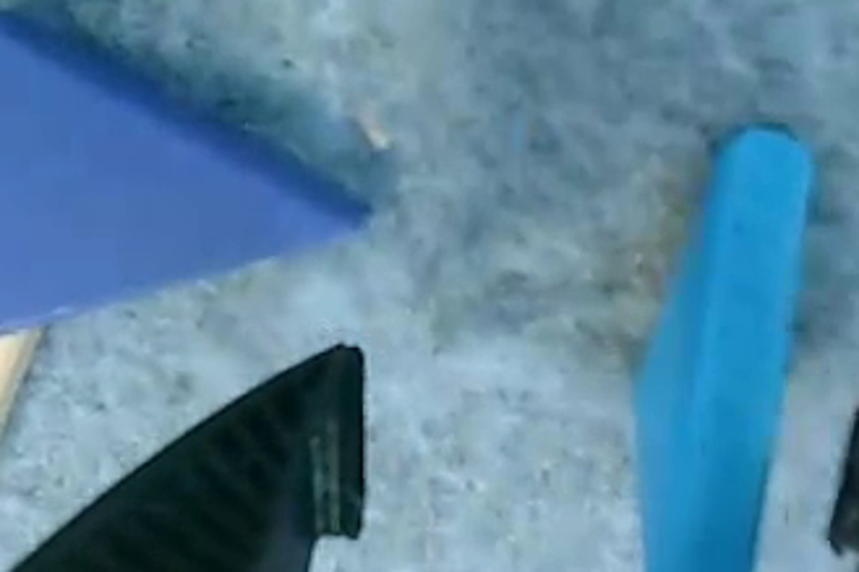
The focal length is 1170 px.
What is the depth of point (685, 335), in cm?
11.3
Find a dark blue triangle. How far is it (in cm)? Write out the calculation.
Position in the image: (66, 191)
Edge pixels: (19, 19), (100, 303)
Size in the image = √((100 − 19)² + (303 − 19)²) = 295 px
Physical size ≈ 3.2 cm
Depth = focal length × physical size / size in the image = 1170 × 3.2 / 295 = 12.7 cm
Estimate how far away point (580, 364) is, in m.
0.132
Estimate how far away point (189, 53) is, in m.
0.129
